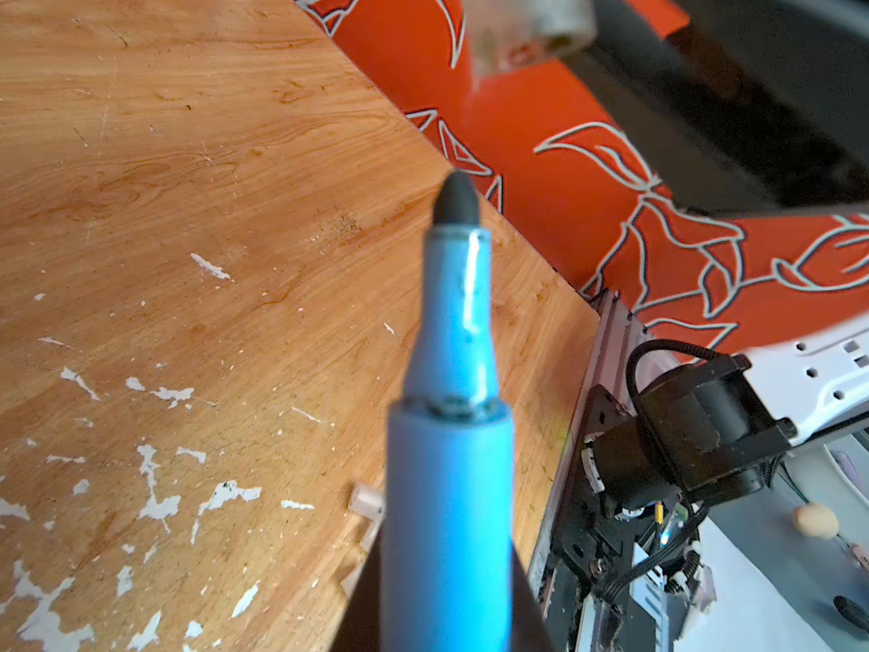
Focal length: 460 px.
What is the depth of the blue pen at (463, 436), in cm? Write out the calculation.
Actual size ≈ 1.4 cm
Endpoints: (388, 436), (513, 437)
Apparent size = √((513 - 388)² + (437 - 436)²) = 125 px
Distance from the camera = focal length × actual size / apparent size = 460 × 1.4 / 125 = 5.2 cm
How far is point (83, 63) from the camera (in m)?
0.35
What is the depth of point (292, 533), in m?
0.24
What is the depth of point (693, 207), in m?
0.10
